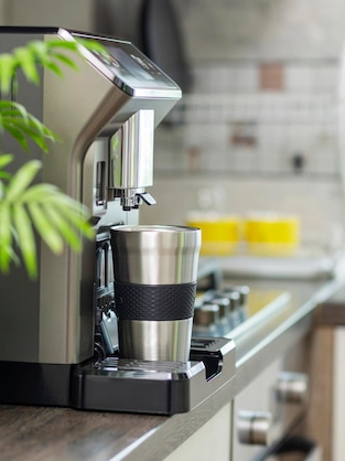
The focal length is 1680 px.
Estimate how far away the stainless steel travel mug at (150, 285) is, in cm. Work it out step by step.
Edge pixels: (155, 224), (155, 361)
Physical size ≈ 13.2 cm
Size in the image = 361 − 224 = 137 px
Distance from the camera = focal length × physical size ÷ size in the image = 1680 × 13.2 ÷ 137 = 161.9 cm
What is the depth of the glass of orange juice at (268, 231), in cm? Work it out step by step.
Edge pixels: (244, 233), (300, 233)
Physical size ≈ 9.9 cm
Size in the image = 300 − 244 = 56 px
Distance from the camera = focal length × physical size ÷ size in the image = 1680 × 9.9 ÷ 56 = 297.0 cm
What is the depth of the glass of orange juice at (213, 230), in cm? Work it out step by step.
Edge pixels: (186, 222), (240, 222)
Physical size ≈ 9.7 cm
Size in the image = 240 − 186 = 54 px
Distance from the camera = focal length × physical size ÷ size in the image = 1680 × 9.7 ÷ 54 = 301.8 cm
